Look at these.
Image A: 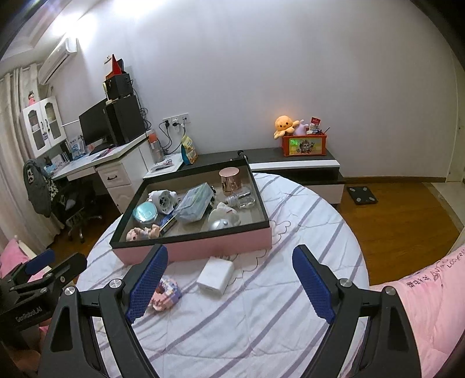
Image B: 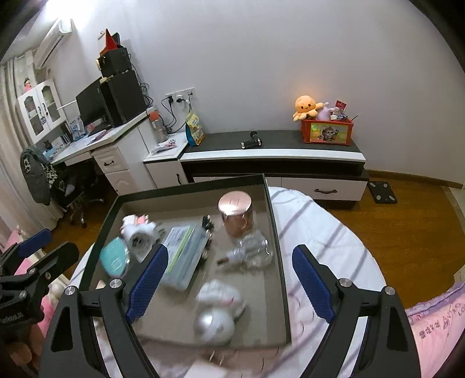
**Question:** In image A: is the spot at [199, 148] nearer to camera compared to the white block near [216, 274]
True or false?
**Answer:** false

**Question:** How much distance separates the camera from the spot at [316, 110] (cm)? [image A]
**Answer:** ~124 cm

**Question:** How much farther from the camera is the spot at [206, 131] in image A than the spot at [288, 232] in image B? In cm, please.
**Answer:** 120 cm

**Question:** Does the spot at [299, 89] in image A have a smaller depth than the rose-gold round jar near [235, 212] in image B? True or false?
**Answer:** false

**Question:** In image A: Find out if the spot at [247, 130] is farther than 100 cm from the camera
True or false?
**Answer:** true

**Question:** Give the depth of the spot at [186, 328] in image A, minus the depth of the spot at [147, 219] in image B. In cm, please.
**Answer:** -12 cm

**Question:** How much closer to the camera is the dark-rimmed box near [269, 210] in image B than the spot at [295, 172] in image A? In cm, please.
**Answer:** 93 cm

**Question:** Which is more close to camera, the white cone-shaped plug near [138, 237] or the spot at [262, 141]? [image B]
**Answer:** the white cone-shaped plug near [138, 237]

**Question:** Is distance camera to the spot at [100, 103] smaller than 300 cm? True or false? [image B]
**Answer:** true

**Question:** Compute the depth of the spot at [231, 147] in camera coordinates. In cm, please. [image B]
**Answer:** ~110 cm

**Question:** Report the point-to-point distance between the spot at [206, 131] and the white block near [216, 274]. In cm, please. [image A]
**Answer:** ~138 cm

